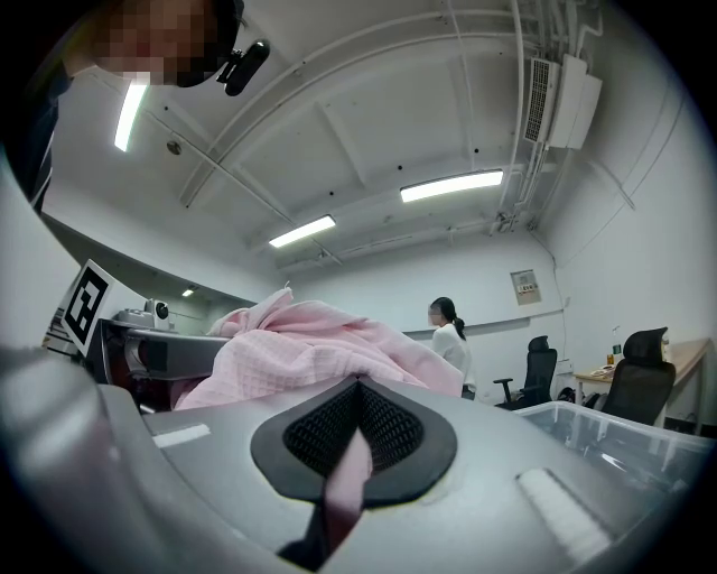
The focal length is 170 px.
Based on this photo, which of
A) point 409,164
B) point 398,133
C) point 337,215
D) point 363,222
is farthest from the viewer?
point 363,222

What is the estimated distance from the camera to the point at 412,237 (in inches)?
106.17

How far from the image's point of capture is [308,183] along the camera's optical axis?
2163 millimetres

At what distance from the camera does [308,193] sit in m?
2.320

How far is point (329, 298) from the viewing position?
3.491 m

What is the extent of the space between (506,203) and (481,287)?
1.444m

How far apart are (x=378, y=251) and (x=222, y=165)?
2.919m

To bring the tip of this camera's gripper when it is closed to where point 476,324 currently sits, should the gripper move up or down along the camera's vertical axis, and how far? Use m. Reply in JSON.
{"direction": "down", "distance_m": 0.484}

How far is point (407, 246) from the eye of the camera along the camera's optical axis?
121.70 inches

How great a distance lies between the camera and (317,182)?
2154mm

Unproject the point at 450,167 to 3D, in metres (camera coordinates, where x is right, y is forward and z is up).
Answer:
(1.185, 1.751, 1.574)

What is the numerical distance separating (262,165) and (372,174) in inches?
59.63

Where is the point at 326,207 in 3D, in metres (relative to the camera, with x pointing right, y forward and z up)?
(-0.497, 2.408, 1.240)

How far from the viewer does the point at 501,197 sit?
1.723 meters

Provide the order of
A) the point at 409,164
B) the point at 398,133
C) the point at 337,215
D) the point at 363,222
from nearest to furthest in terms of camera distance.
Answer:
the point at 398,133
the point at 409,164
the point at 337,215
the point at 363,222

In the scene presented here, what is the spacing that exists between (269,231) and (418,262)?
2.884m

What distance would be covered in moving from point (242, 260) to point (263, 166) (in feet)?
6.529

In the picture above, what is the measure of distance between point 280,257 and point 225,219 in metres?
1.532

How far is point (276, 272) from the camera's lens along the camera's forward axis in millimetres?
3898

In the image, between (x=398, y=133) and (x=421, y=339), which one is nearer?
(x=398, y=133)

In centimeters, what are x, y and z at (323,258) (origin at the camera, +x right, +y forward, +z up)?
(-74.2, 341.0, 63.7)

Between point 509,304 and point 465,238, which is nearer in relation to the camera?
point 509,304

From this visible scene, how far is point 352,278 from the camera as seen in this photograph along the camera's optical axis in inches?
133.48

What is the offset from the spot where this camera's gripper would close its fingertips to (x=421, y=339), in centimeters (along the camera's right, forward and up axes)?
(101.5, 247.0, -75.0)

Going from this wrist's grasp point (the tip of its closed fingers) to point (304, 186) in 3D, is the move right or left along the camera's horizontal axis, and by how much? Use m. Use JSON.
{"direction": "left", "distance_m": 0.803}

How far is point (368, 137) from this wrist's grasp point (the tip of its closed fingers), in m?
2.347

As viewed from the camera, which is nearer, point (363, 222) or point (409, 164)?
point (409, 164)
